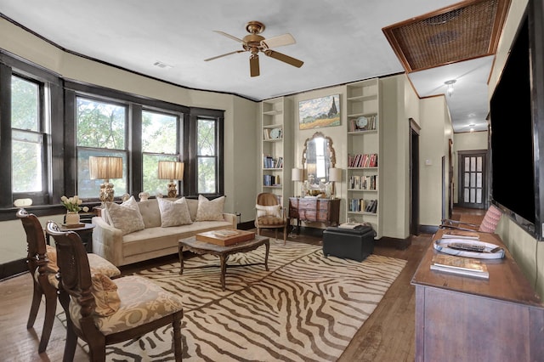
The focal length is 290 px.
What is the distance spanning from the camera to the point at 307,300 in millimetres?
2812

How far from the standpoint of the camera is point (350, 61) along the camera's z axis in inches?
175

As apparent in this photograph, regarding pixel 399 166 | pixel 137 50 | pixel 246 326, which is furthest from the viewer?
pixel 399 166

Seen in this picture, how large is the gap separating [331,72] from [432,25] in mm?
1805

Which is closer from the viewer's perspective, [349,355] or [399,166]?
[349,355]

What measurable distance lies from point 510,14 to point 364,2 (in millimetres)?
1281

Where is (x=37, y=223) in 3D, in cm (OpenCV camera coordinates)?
(-160, 29, 197)

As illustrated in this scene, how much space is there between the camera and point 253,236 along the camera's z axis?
3584 mm

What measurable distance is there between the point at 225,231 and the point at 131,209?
55.2 inches

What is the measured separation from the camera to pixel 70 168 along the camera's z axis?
4238 millimetres

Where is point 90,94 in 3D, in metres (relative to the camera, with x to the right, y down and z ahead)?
(-2.82, -1.34, 4.46)

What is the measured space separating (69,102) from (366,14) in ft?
13.8

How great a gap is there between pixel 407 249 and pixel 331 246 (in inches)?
60.0

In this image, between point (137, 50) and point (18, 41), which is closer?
point (18, 41)

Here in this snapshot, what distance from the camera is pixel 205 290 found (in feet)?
10.1

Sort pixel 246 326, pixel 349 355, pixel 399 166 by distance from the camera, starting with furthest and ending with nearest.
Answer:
pixel 399 166
pixel 246 326
pixel 349 355

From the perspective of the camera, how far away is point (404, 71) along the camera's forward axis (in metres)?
4.77

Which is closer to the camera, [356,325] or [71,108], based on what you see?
[356,325]

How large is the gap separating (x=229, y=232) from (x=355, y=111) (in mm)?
3449

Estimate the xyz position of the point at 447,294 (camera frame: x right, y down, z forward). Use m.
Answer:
(0.81, 0.52, 1.33)

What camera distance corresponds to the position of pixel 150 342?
2.12m

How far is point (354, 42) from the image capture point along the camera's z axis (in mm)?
3852

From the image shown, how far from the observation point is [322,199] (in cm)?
529
